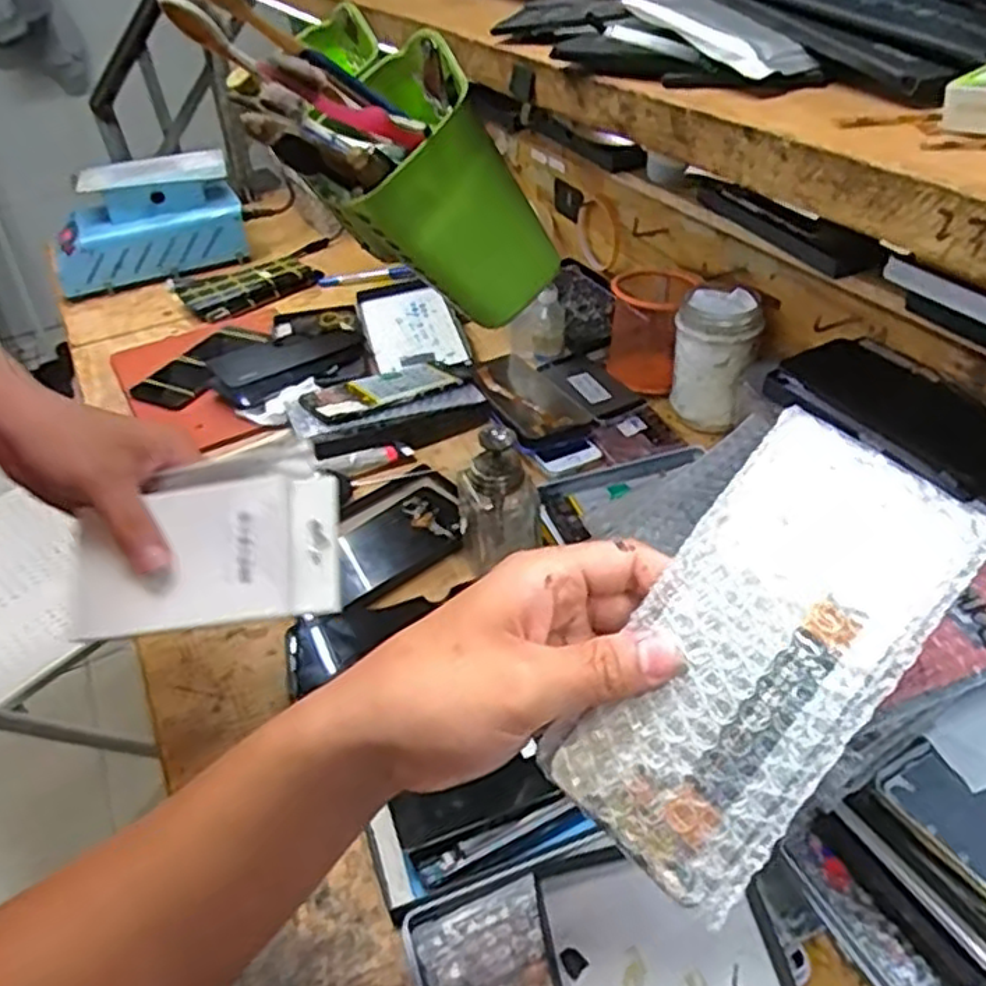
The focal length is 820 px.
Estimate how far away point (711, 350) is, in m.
0.734
